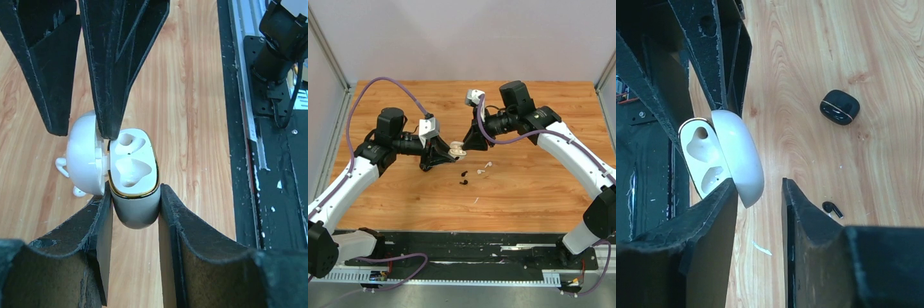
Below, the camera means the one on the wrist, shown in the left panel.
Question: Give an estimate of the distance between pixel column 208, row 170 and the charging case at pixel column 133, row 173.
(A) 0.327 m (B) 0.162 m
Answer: (A) 0.327 m

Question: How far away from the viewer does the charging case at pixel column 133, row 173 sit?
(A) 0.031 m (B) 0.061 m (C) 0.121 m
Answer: (C) 0.121 m

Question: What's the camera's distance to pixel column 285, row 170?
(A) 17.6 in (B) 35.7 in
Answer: (A) 17.6 in

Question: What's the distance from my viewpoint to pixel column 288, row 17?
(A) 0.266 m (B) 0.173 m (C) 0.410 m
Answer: (C) 0.410 m

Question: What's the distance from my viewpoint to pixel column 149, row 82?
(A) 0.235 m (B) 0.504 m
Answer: (B) 0.504 m

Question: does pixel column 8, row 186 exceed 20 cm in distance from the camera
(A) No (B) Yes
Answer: (B) Yes

